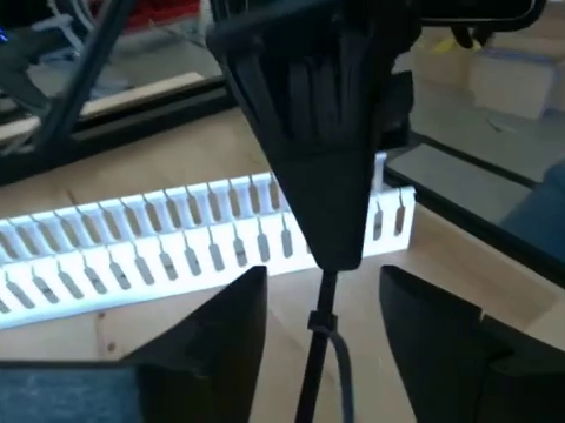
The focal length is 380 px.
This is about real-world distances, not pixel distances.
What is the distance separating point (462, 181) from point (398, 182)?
5.359 ft

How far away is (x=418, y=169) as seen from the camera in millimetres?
1871

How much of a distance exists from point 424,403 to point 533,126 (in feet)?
8.137

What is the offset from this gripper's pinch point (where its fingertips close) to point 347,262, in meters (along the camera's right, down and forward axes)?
(0.007, -0.005, 0.005)

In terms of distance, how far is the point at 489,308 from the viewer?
0.206 meters

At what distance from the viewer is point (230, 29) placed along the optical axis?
112 millimetres

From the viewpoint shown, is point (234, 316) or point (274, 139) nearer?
point (234, 316)

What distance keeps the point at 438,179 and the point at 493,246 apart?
1.667 metres

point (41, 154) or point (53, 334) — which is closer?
point (53, 334)

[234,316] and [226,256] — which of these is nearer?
[234,316]

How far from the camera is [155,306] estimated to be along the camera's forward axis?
0.768 feet

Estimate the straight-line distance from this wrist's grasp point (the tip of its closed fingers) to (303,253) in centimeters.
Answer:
12.8

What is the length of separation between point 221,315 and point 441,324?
0.041 meters

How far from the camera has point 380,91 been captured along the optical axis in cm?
12.3

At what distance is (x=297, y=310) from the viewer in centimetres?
22.0

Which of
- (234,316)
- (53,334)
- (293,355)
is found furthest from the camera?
(53,334)

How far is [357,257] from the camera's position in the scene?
0.115m

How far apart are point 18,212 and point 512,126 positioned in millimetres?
2385

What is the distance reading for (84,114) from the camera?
1.458ft

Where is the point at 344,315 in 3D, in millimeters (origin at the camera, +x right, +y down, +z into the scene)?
(35, 59, 214)

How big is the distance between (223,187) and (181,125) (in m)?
0.224

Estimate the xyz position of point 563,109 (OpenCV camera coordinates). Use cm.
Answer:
(161.2, -58.5, 213.4)

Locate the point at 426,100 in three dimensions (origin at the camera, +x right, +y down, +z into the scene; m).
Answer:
(0.944, -0.728, 2.471)

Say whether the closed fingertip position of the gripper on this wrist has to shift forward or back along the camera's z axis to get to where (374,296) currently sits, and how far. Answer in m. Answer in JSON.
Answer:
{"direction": "forward", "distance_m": 0.112}

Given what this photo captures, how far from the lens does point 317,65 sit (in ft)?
0.390

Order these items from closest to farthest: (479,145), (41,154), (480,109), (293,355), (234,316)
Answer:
1. (234,316)
2. (293,355)
3. (41,154)
4. (479,145)
5. (480,109)

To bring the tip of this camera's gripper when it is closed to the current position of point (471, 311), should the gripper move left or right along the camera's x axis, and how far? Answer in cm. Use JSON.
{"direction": "right", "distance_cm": 2.4}
